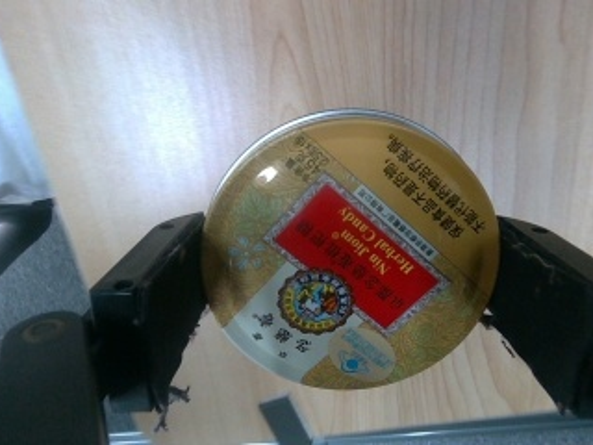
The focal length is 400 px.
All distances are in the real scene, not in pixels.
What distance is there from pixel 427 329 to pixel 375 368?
0.050 feet

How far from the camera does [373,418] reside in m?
0.262

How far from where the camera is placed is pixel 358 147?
0.080 metres

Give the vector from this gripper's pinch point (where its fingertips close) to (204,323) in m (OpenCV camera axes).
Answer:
(-0.064, 0.050, 0.122)

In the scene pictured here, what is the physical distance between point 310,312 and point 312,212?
0.077ft

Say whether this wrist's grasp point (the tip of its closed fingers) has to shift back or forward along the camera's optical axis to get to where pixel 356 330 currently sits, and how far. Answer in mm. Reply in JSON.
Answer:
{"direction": "back", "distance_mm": 21}

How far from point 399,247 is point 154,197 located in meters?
0.156

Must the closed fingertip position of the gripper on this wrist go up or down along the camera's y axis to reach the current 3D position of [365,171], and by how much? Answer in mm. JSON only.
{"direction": "up", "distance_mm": 19}

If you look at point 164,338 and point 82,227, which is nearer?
point 164,338

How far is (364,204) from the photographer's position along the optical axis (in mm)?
83

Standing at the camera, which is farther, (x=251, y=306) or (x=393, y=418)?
(x=393, y=418)

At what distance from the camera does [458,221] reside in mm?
85

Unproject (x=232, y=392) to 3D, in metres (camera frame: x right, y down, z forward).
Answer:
(-0.040, 0.107, 0.254)

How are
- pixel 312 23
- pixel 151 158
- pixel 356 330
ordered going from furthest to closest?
1. pixel 151 158
2. pixel 312 23
3. pixel 356 330

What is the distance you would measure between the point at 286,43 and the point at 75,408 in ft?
0.552

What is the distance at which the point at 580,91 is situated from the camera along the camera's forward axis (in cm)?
18.5

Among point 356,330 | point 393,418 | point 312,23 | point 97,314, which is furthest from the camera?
point 393,418

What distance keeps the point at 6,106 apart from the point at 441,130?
0.246m

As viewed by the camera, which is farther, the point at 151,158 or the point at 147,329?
the point at 151,158

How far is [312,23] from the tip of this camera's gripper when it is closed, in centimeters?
11.6

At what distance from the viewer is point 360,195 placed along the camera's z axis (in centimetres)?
8.3

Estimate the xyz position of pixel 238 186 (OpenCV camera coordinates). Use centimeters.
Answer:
(-1.2, -0.8, 8.4)

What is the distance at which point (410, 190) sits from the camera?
8.2cm

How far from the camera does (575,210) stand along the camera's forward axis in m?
0.206

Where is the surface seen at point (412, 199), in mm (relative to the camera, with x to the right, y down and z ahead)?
(24, -5, 83)

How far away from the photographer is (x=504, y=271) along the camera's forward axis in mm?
89

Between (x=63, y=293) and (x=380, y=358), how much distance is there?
2.843 feet
